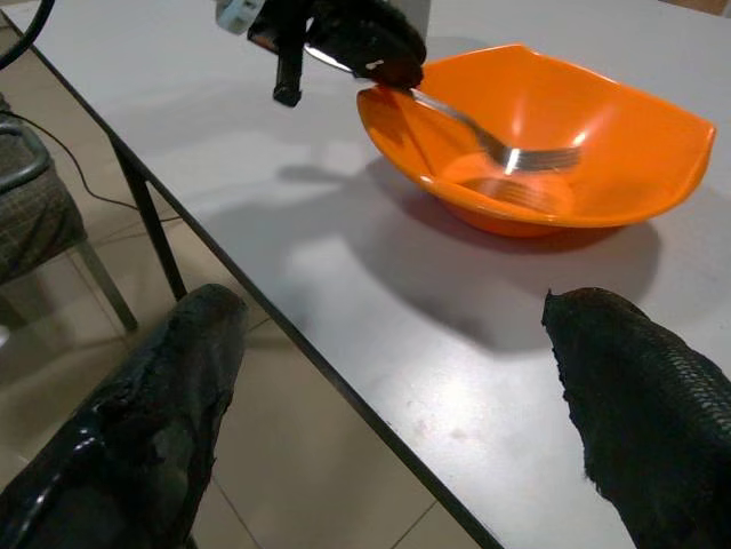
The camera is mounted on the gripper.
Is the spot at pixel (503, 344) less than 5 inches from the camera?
No

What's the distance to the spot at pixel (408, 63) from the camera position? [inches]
10.1 inches

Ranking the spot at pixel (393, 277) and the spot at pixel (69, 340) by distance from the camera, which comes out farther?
The spot at pixel (69, 340)

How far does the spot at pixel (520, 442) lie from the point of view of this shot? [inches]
7.6 inches

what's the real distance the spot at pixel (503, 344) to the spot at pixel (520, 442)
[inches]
1.9 inches

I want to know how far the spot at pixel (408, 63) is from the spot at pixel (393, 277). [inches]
4.7 inches

